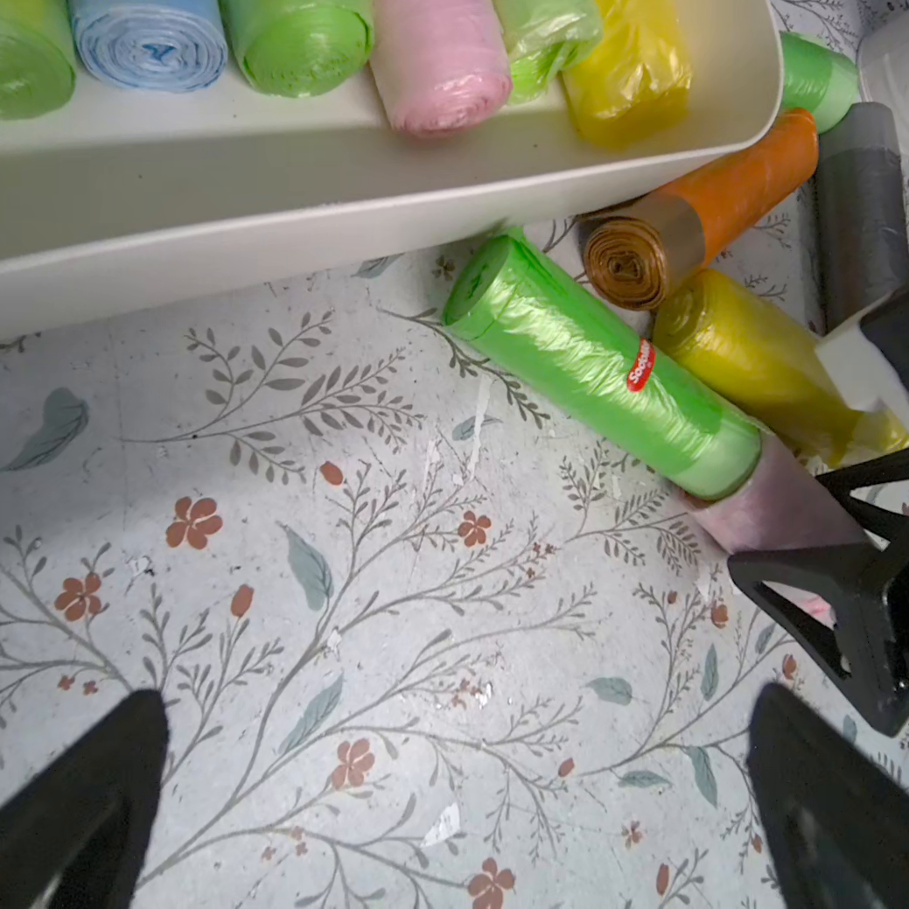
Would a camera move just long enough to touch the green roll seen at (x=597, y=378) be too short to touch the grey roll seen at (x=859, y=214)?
yes

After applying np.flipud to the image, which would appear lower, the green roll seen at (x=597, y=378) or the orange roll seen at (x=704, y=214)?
the orange roll

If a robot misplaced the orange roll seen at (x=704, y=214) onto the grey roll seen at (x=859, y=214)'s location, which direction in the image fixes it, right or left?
left

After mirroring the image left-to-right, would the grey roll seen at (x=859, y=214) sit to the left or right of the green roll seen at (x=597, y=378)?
left

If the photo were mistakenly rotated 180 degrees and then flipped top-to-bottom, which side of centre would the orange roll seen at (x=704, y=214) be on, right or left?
left

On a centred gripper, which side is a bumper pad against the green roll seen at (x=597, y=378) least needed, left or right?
left

